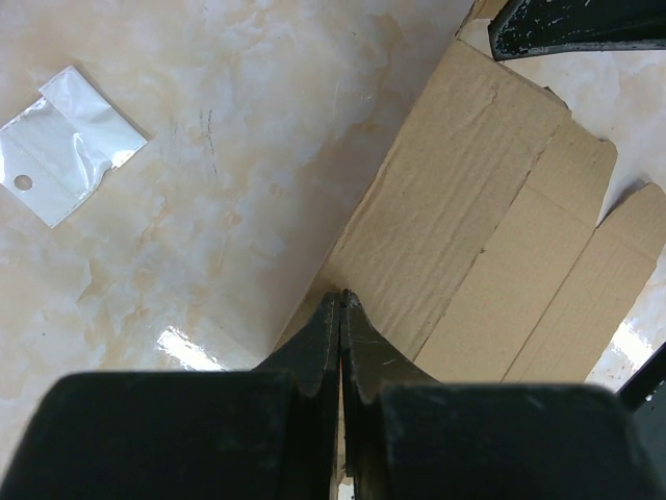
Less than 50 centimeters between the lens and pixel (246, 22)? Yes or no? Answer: yes
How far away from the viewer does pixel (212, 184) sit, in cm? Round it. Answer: 23 centimeters or so.
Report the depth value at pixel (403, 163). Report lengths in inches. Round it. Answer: I'd estimate 6 inches.
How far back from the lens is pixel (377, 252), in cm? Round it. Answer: Around 15 centimeters.
